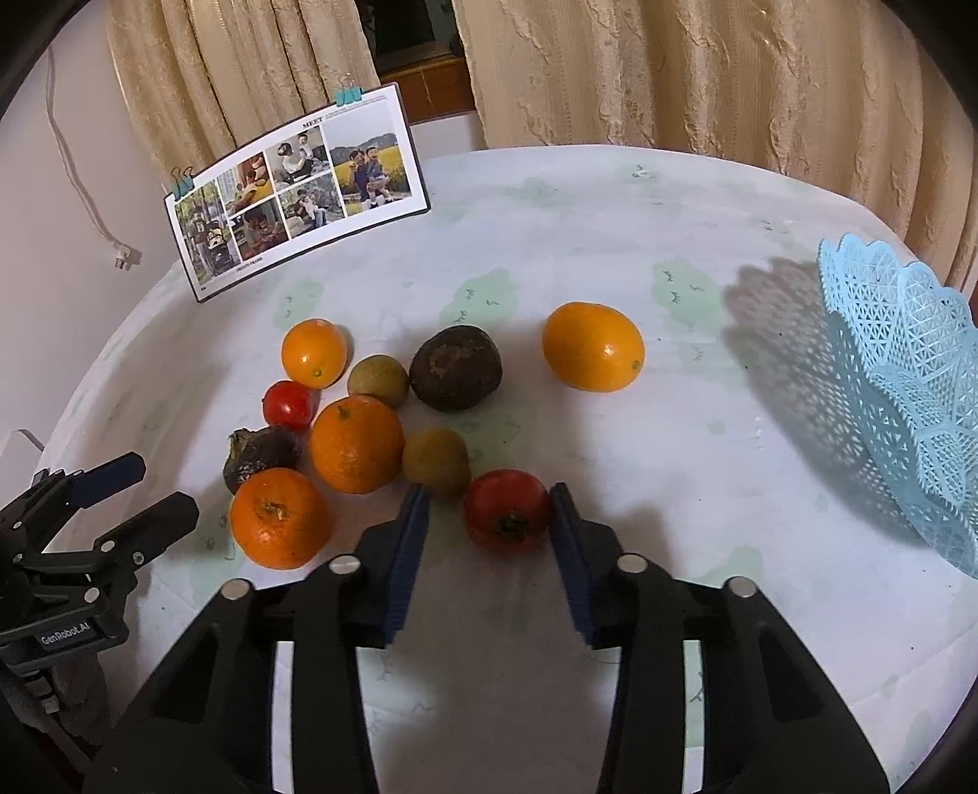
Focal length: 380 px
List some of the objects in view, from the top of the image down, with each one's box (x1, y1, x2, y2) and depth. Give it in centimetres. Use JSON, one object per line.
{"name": "teal binder clip", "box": [336, 73, 362, 107], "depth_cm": 25.3}
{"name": "yellow-orange lemon", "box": [542, 302, 645, 392], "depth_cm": 14.0}
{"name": "yellow-orange lemon", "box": [281, 319, 348, 390], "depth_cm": 17.7}
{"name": "brown kiwi-like fruit", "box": [409, 325, 502, 412], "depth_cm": 15.4}
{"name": "brown kiwi-like fruit", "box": [347, 354, 409, 410], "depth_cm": 16.2}
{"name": "small red tomato", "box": [262, 380, 319, 432], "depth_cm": 16.7}
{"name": "dark brown avocado", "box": [223, 426, 301, 494], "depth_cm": 13.6}
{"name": "brown kiwi-like fruit", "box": [402, 429, 471, 501], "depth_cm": 12.8}
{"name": "small red tomato", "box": [464, 469, 551, 552], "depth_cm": 10.8}

